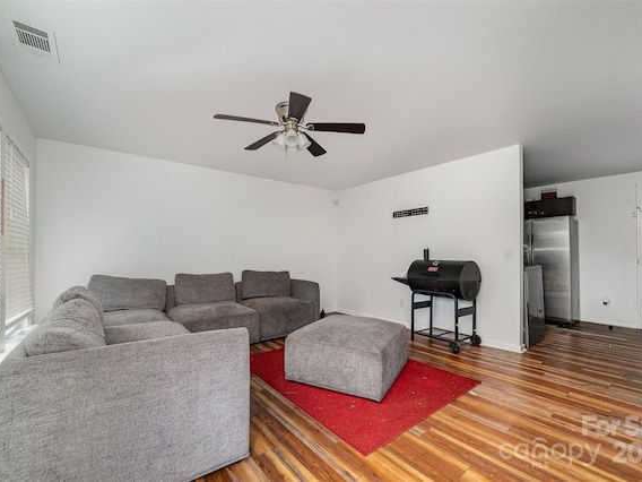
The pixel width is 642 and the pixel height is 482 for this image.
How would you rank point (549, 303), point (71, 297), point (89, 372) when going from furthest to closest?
point (549, 303) → point (71, 297) → point (89, 372)

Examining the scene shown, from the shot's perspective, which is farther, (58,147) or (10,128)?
(58,147)

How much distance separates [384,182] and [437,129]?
6.60 feet

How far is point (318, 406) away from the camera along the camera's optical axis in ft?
7.27

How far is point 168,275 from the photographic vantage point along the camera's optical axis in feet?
13.9

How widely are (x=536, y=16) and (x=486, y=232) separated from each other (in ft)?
8.43

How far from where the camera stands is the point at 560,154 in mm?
3631

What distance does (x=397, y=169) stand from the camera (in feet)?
14.4

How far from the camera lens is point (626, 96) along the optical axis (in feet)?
7.38

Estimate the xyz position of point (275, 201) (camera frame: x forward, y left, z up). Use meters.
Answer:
(5.22, 0.78, 0.69)

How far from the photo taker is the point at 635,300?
14.1 ft

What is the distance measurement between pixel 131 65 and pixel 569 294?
20.0 ft

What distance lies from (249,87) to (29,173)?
107 inches

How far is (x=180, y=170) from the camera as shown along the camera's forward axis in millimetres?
4328

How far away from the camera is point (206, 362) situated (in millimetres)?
1538

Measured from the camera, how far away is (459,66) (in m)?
1.95

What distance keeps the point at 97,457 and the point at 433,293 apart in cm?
333

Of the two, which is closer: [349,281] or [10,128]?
[10,128]

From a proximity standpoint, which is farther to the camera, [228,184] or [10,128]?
[228,184]

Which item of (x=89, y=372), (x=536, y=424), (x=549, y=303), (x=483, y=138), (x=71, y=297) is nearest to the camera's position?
(x=89, y=372)

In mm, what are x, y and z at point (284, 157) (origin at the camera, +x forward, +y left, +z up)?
(4058, 487, 1136)

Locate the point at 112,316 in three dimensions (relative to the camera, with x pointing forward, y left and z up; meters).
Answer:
(3.18, 2.15, -0.78)

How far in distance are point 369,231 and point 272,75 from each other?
3.53 m
